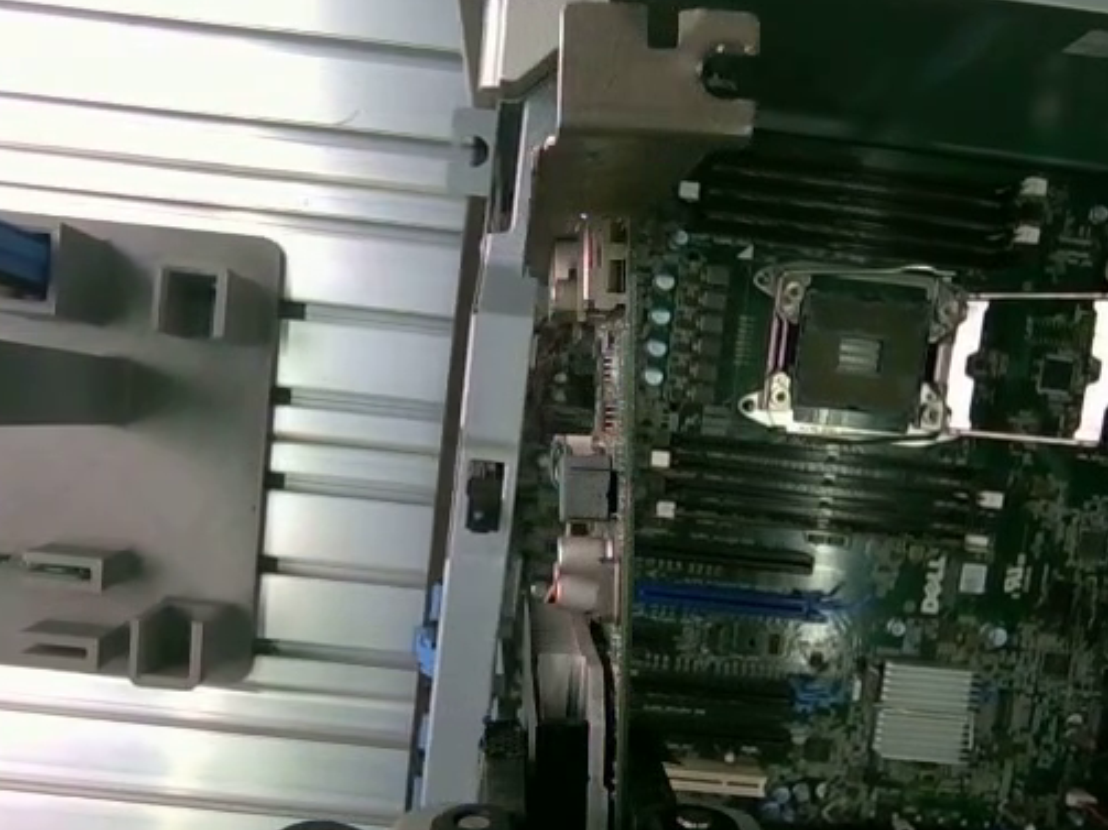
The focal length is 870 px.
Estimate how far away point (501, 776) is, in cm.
12.7
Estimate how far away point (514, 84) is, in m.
0.236
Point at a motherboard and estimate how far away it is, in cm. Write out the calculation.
Pixel: (880, 386)
Endpoints: (810, 821), (884, 171)
Size in the image = √((884 - 810)² + (821 - 171)²) = 654 px
True size ≈ 29.6 cm
Depth = focal length · true size / size in the image = 870 · 29.6 / 654 = 39.4 cm
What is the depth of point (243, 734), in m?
0.413
